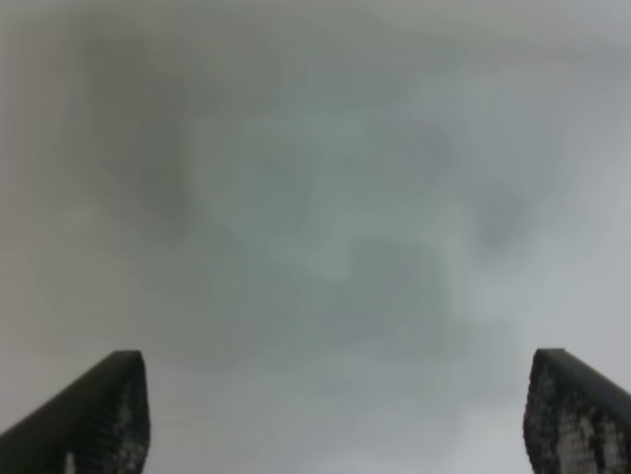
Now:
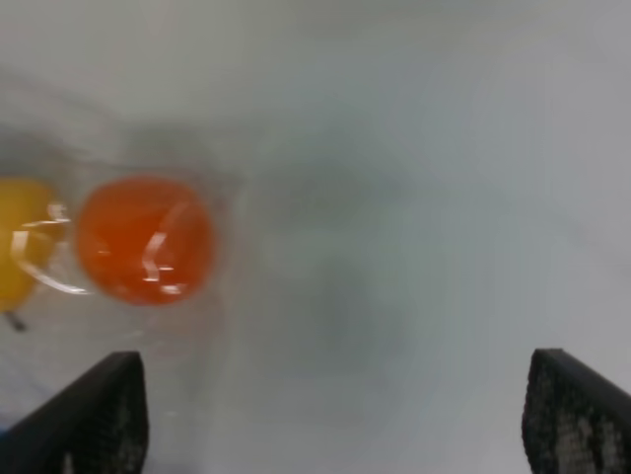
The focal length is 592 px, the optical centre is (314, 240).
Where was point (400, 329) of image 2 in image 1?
[221, 421]
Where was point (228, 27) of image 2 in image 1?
out of view
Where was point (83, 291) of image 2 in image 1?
out of view
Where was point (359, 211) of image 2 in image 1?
[166, 162]
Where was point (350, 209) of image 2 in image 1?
[147, 155]
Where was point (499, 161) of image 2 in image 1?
[469, 103]
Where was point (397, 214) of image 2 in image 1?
[248, 182]
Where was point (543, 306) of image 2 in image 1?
[505, 410]
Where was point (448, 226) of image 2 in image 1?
[347, 223]
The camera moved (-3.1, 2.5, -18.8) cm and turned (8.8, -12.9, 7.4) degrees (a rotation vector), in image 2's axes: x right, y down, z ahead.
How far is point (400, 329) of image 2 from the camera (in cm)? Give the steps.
Match in image 1: (221, 421)
Lens distortion: small
With the camera's turn undone = (221, 421) rotated by (-8.8, 12.9, -7.4) degrees = (385, 527)
Parallax in y = 527 - 329 = 198 px
Pixels from centre = 527 - 240 = 287 px
Depth = (focal length × move down - pixels from centre × move ahead) / parallax = (592 × 2.5 - 287 × (-18.8)) / 198 = (1480 - (-5395.6)) / 198 = 6875.6 / 198 = 34.7 cm
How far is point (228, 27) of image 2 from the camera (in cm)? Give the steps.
Match in image 1: out of view, so can't triangulate
Depth ≈ 39.7 cm
